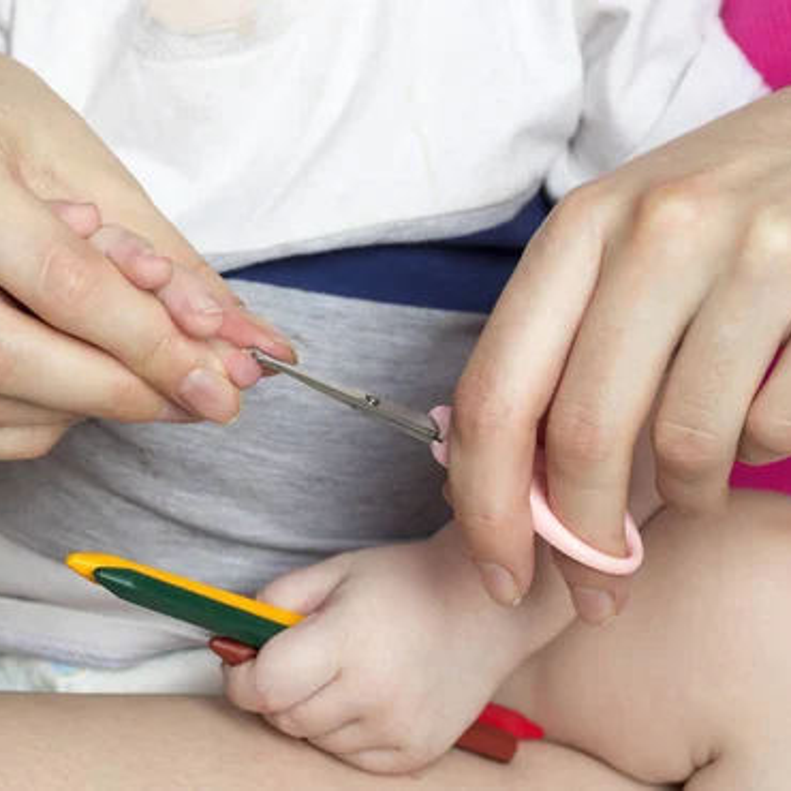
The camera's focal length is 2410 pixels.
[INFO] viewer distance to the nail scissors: 19.0 inches
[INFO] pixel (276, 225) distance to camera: 22.5 inches
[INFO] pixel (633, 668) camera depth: 21.2 inches
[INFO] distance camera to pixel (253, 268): 22.7 inches
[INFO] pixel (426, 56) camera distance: 22.9 inches
